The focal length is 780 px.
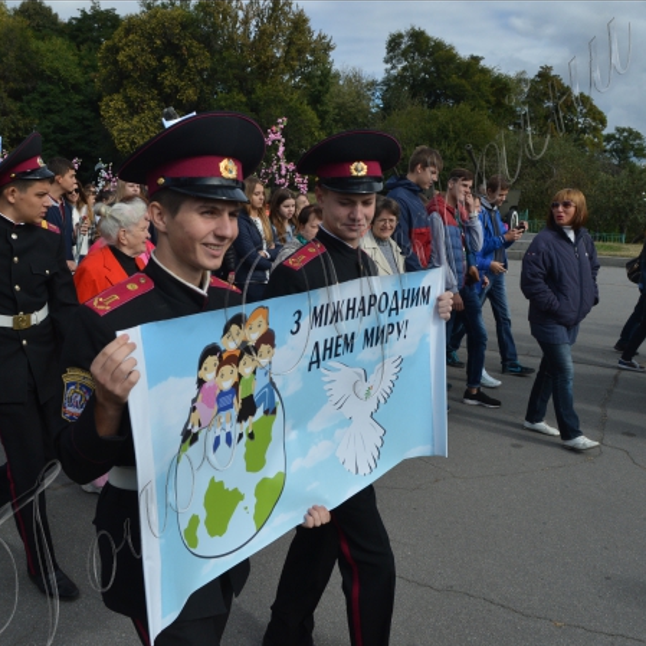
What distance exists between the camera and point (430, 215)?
21.4 feet

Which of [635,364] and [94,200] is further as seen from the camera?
[94,200]

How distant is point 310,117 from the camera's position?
45300 millimetres

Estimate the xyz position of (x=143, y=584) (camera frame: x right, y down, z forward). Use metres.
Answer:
(-0.49, 0.71, 2.08)

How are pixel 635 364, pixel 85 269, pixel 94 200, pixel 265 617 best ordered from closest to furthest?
pixel 265 617 → pixel 85 269 → pixel 635 364 → pixel 94 200

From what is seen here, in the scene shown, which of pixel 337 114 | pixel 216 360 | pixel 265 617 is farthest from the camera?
pixel 337 114

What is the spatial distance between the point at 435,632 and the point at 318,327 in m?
1.81

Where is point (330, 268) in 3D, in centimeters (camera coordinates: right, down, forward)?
(2, -19, 275)

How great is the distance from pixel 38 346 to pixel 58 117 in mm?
49697

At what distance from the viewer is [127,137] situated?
141ft

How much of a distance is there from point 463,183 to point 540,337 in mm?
2087

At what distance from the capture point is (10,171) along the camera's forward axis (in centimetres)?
369

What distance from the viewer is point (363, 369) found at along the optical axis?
8.81ft

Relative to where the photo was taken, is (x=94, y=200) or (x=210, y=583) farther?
(x=94, y=200)

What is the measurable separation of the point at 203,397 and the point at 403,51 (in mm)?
57645

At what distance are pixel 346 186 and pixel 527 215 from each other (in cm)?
2839

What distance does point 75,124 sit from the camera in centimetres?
4948

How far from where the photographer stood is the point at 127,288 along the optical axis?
208 cm

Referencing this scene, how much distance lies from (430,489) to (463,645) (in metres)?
1.91

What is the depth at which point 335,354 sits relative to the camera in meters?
2.53

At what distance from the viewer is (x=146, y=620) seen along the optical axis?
2102 millimetres

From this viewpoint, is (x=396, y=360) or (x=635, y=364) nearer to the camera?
(x=396, y=360)

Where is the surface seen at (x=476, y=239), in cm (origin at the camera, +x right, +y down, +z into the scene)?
(152, -83, 784)
